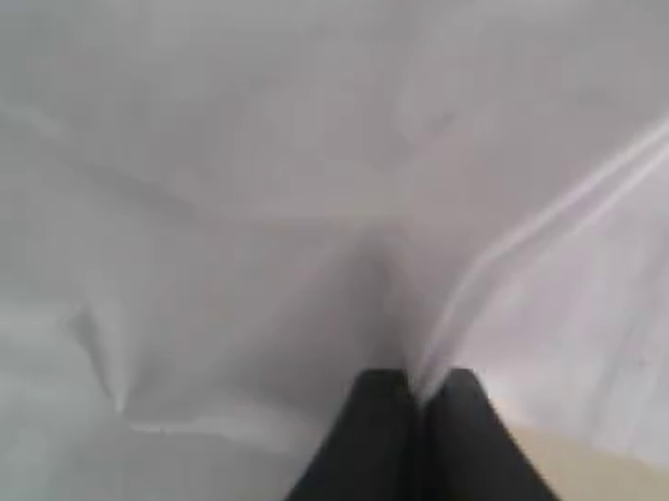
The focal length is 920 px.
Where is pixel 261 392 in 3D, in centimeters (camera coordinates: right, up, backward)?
(-1.4, -2.7, -17.8)

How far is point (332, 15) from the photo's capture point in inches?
6.26

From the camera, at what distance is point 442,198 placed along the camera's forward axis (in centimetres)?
16.6

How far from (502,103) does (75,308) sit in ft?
0.293

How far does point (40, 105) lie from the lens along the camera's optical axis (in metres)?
0.175

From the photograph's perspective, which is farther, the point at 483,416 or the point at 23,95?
the point at 23,95

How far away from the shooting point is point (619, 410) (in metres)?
0.171

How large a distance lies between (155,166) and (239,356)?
3.9cm

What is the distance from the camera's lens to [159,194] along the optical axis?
0.175 m

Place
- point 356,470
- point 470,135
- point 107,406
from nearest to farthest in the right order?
1. point 356,470
2. point 470,135
3. point 107,406

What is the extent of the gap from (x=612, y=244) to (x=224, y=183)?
7.2cm

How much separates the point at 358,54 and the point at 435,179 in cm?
2.6

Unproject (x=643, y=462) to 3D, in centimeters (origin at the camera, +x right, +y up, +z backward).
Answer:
(6.0, -4.1, -17.9)

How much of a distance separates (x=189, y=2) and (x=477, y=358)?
83mm

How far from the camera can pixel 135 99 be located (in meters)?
0.169

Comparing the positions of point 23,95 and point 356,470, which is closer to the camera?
point 356,470

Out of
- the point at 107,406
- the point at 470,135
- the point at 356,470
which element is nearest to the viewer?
the point at 356,470

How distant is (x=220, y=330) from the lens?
17.7cm

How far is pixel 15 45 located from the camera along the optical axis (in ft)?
0.562

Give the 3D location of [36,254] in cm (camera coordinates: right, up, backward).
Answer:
(-5.6, 0.0, -18.0)

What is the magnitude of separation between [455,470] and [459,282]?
0.079 meters

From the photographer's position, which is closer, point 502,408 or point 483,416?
point 483,416

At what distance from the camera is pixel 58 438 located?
192 millimetres
